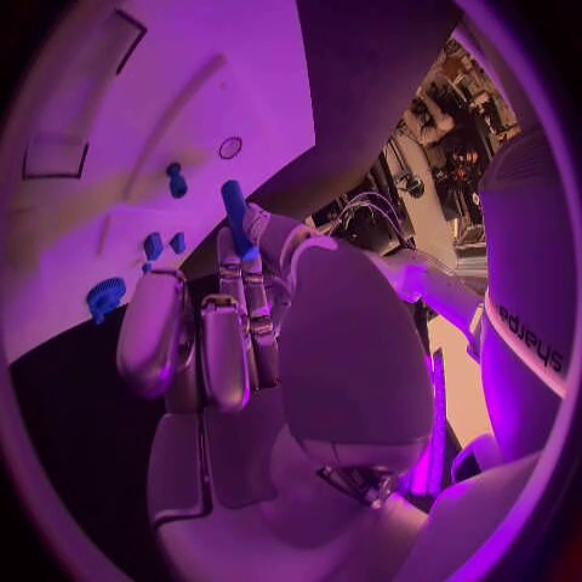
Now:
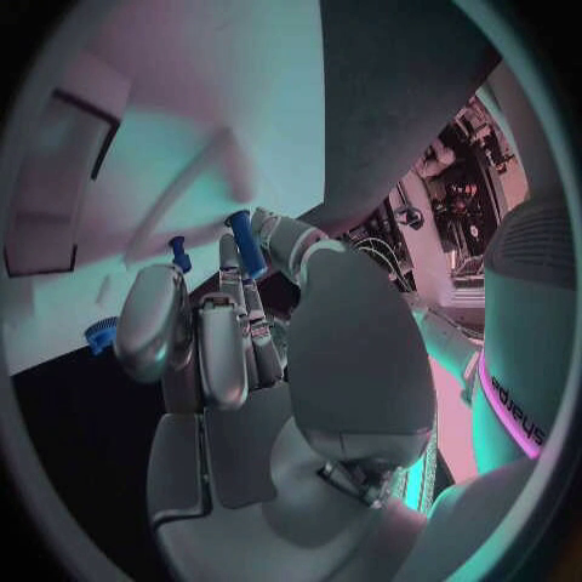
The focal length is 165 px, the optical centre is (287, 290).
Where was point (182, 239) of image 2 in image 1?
[179, 166]
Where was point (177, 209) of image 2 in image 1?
[176, 128]
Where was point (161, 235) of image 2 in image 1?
[161, 159]
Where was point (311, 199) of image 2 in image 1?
[302, 141]
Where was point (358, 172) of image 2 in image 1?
[347, 113]
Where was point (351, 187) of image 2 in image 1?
[342, 131]
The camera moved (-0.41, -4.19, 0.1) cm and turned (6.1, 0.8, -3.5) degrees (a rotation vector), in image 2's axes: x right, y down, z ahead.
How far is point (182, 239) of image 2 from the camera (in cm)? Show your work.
In image 1: (179, 166)
Lens distortion: too large to triangulate
Estimated depth ~ 10.2 cm
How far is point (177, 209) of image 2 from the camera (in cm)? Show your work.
In image 1: (176, 128)
Lens distortion: too large to triangulate
Estimated depth ~ 7.8 cm
